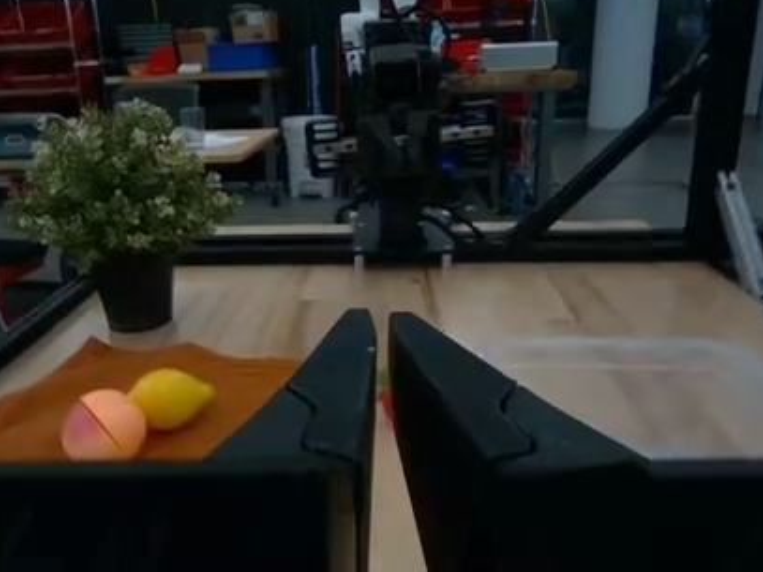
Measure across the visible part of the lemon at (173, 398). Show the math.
Actual span ≈ 4.4 cm
Edge pixels: (148, 373), (192, 417)
Apparent span = √((192 − 148)² + (417 − 373)²) = 62 px
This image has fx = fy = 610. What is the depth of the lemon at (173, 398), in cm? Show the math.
Distance from the camera = focal length × actual span ÷ apparent span = 610 × 4.4 ÷ 62 = 43.3 cm
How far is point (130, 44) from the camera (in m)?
4.893
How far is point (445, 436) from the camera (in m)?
0.073
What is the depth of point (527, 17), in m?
3.604
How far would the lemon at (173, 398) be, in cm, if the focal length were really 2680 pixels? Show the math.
Distance from the camera = focal length × actual span ÷ apparent span = 2680 × 4.4 ÷ 62 = 190.2 cm
